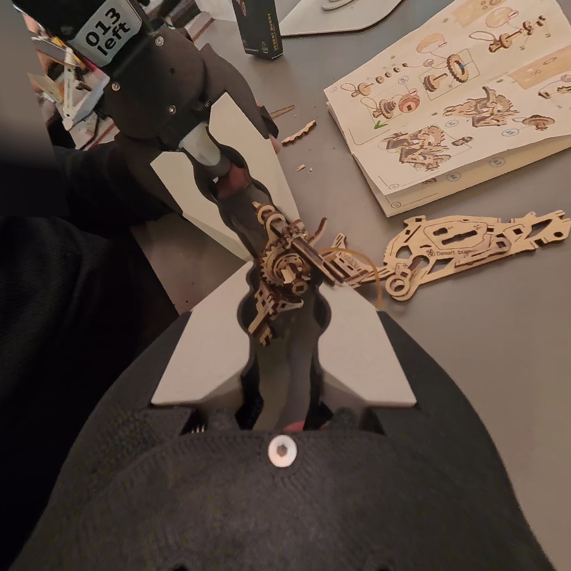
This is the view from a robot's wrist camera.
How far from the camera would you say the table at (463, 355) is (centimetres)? around 12.5 cm
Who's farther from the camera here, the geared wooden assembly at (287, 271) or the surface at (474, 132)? the surface at (474, 132)
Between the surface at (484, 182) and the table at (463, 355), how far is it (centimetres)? around 11.5 cm
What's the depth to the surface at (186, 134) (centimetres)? around 17.0 cm
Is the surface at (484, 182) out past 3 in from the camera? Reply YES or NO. YES
